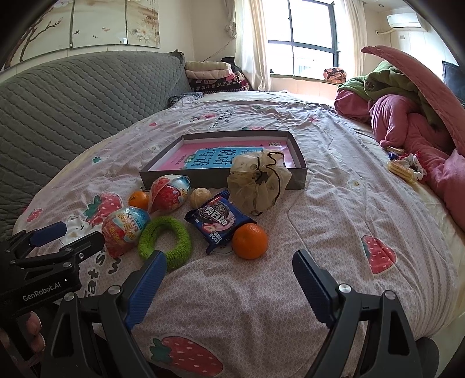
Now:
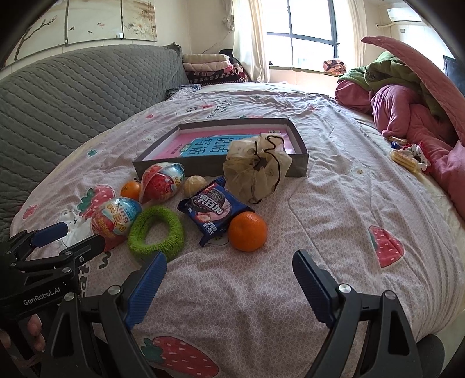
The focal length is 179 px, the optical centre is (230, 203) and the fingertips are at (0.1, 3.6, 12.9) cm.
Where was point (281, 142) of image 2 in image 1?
[282, 157]
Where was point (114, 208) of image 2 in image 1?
[124, 217]
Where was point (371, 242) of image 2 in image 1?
[364, 251]
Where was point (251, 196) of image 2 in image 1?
[253, 209]
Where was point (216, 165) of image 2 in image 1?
[220, 178]
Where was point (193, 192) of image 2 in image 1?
[199, 204]
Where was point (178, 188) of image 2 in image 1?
[184, 200]
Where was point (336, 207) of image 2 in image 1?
[332, 219]
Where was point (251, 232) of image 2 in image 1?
[253, 242]
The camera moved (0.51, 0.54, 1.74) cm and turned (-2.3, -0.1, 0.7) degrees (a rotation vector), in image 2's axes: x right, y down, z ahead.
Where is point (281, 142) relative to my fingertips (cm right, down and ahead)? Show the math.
In image 1: (282, 157)
Lens distortion: small
Without the rotation = (282, 157) rotated by (2.3, 0.1, -0.7) degrees = (282, 149)
Parallax in y = 149 - 142 = 7 px, too small to triangulate
Depth ≈ 21.6 cm
Right of the camera ≈ 6.6 cm
Down from the camera ≈ -7.9 cm
From the fingertips = (right, down, depth) - fingertips = (6.6, -7.9, 21.6) - (0.1, 3.6, 12.9) = (6.5, -11.5, 8.7) cm
Between the fingers? no
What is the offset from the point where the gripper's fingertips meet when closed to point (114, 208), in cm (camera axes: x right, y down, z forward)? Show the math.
In image 1: (124, 217)
Lens distortion: too large to triangulate
Depth ≈ 17.8 cm
Right of the camera ≈ -13.7 cm
Down from the camera ≈ 0.5 cm
From the fingertips = (right, down, depth) - fingertips = (-13.7, 0.5, 17.8) - (0.1, 3.6, 12.9) = (-13.8, -3.1, 4.9) cm
Between the fingers? no
